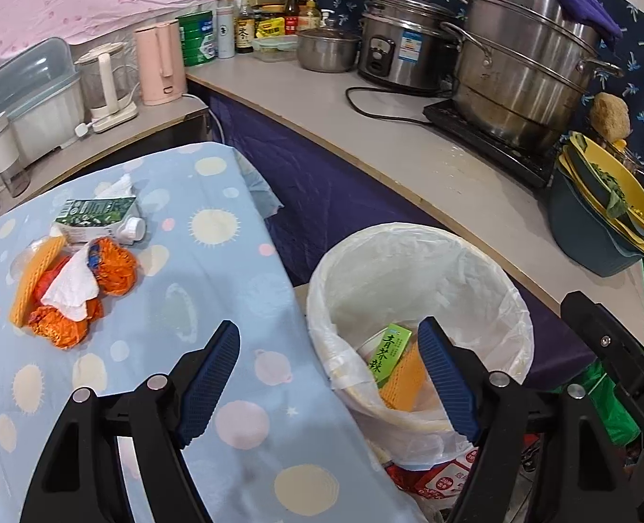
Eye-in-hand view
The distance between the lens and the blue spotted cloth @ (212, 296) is thirty centimetres.
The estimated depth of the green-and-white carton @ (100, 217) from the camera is twenty-eight centimetres.
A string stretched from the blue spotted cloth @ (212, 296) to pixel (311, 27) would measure ninety-nine centimetres.
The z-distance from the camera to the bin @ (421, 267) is forty centimetres.
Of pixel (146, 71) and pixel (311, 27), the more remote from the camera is pixel (311, 27).
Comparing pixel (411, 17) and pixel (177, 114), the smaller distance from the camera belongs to pixel (411, 17).
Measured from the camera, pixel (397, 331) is forty-five centimetres away.
